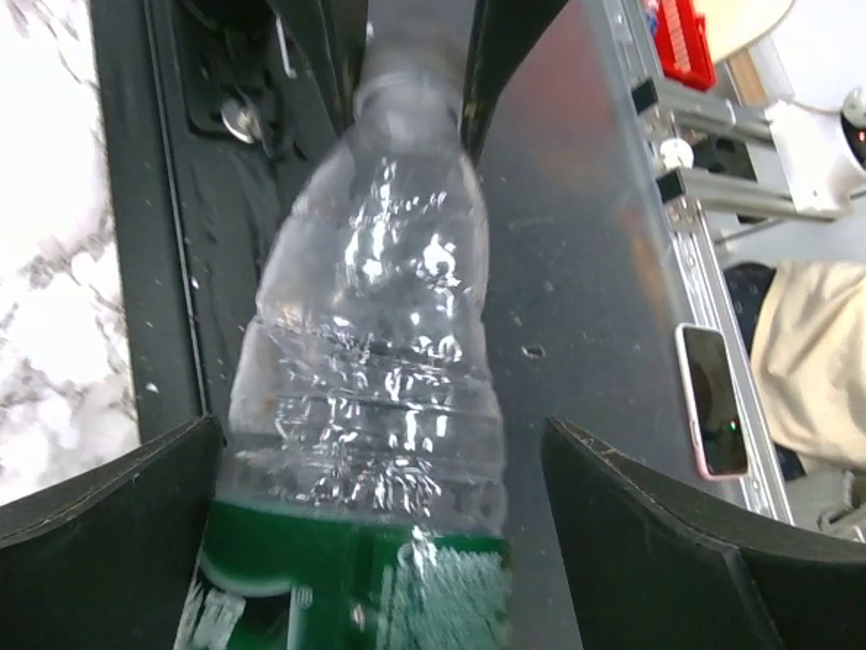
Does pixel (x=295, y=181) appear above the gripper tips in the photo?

yes

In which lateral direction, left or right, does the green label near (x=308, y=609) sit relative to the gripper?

left

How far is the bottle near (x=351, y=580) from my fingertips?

4.9 cm

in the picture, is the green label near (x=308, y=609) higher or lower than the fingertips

lower

